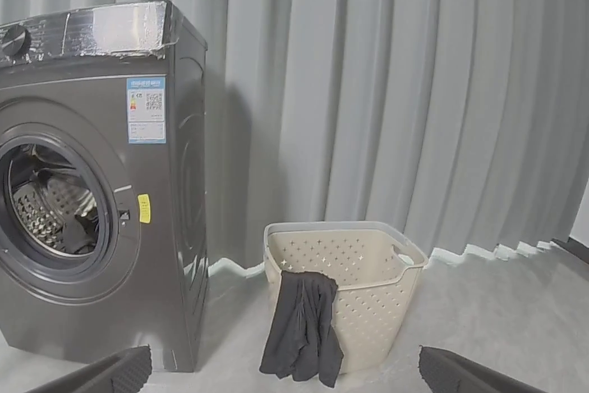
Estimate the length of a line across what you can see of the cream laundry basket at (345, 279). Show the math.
Physical size ≈ 42.1 cm
Edge pixels: (344, 222), (347, 372)
Apparent size = sqrt((347 - 344)^2 + (372 - 222)^2) = 150 px
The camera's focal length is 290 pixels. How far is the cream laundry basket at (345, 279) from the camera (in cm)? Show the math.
Depth = focal length * physical size / apparent size = 290 * 42.1 / 150 = 81.4 cm
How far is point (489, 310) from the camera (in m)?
0.966
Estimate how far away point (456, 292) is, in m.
1.091
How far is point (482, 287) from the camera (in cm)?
111.9
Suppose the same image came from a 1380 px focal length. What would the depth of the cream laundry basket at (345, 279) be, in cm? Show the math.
Depth = focal length * physical size / apparent size = 1380 * 42.1 / 150 = 387.3 cm
